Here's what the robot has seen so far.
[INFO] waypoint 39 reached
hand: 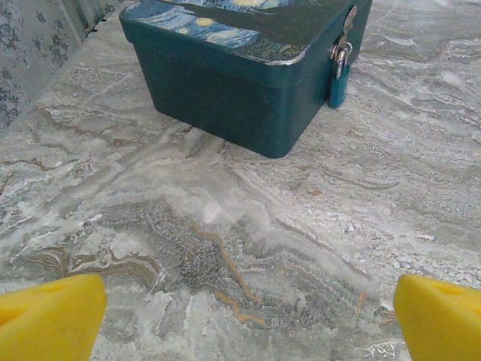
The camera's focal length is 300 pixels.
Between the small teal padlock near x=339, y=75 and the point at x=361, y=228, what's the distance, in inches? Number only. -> 4.4
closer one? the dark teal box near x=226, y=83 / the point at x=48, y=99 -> dark teal box near x=226, y=83
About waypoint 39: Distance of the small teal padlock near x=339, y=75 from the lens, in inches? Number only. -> 8.3
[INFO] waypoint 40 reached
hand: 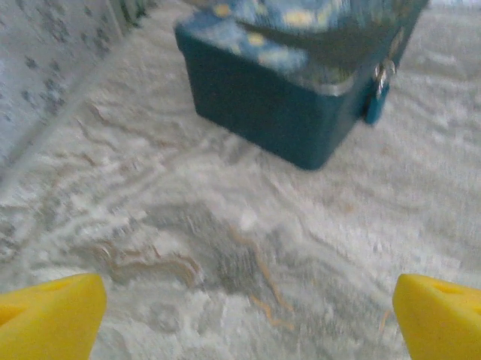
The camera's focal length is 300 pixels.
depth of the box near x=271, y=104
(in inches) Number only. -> 7.3
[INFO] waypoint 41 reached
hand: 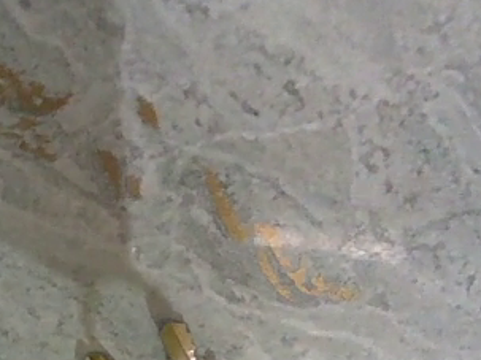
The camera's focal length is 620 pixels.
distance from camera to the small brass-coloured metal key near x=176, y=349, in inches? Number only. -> 3.9
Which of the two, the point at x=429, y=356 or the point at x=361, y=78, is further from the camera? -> point at x=429, y=356
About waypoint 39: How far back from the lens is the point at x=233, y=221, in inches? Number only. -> 6.9
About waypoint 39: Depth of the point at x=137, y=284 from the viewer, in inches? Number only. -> 6.1
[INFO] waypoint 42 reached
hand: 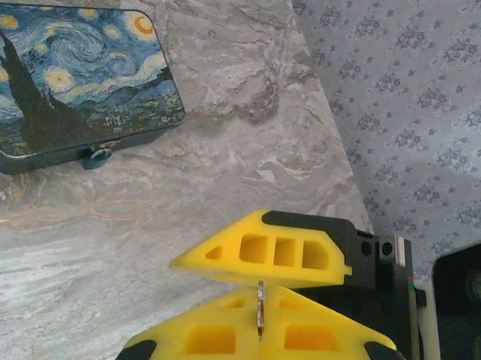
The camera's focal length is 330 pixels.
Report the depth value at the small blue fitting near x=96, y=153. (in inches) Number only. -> 13.1
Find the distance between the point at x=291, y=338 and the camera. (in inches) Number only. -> 2.8
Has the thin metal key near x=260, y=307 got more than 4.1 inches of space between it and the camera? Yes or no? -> no
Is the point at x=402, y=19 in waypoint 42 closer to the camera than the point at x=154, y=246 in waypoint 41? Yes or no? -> no
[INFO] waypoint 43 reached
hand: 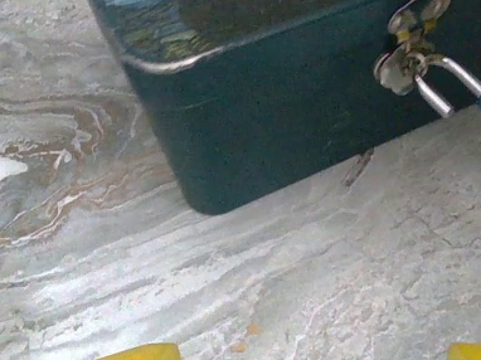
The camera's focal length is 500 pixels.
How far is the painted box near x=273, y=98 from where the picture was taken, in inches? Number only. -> 5.8
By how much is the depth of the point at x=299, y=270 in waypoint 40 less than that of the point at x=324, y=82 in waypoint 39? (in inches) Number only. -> 1.3
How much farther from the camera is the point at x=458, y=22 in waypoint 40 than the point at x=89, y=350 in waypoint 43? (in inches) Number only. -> 6.4
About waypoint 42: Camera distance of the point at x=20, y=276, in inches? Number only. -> 12.2
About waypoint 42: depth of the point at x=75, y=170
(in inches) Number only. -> 14.0
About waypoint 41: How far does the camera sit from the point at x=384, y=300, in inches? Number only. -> 4.1
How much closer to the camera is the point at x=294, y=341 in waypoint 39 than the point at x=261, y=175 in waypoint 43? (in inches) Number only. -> 1.7
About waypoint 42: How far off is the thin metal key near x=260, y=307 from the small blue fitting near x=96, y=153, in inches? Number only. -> 11.9
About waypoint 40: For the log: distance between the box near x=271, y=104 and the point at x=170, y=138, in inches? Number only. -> 3.8
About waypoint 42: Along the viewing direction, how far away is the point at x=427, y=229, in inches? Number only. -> 25.0
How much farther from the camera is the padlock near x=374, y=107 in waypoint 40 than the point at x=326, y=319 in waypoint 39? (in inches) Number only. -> 3.3
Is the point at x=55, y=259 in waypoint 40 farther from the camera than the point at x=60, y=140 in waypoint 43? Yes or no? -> no
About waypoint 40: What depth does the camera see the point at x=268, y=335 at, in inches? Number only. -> 6.0
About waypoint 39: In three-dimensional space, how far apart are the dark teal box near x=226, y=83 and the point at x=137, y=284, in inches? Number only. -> 4.8
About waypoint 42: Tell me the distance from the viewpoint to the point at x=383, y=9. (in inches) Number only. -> 22.9
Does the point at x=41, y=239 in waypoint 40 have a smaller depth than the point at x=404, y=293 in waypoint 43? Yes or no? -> no
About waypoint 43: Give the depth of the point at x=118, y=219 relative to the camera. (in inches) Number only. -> 7.6
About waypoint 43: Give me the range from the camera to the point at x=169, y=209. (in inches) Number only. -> 7.6
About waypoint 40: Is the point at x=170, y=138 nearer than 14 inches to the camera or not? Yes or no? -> yes
